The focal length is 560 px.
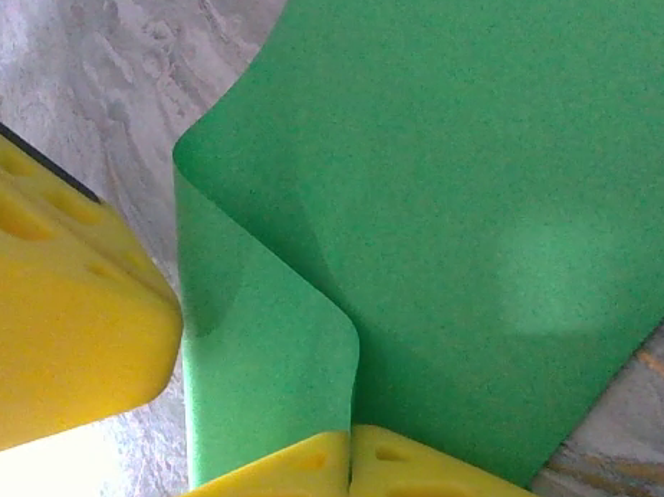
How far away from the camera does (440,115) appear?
0.092 metres

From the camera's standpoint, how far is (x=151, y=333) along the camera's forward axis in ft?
0.275

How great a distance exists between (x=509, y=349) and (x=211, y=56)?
10.0 cm

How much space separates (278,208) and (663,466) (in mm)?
78

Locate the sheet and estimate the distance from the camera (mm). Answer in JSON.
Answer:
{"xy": [529, 160], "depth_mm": 82}

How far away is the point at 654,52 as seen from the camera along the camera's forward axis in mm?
73

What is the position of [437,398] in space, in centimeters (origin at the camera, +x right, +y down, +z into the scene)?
(1.7, 2.4, 8.8)

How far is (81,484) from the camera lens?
15.8 cm

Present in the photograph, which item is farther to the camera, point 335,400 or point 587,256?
point 335,400

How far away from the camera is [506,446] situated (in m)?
0.081

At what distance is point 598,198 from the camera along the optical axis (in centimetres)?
7.5

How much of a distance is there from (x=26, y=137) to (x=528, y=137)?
0.610 feet

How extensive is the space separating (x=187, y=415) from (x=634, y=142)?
4.10 inches

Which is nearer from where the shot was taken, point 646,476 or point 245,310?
point 646,476

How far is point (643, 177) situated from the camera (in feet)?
0.236

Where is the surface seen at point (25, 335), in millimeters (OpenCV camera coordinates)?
(-39, 11, 72)

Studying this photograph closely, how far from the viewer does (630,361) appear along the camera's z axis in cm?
7.3

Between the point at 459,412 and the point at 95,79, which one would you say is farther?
the point at 95,79
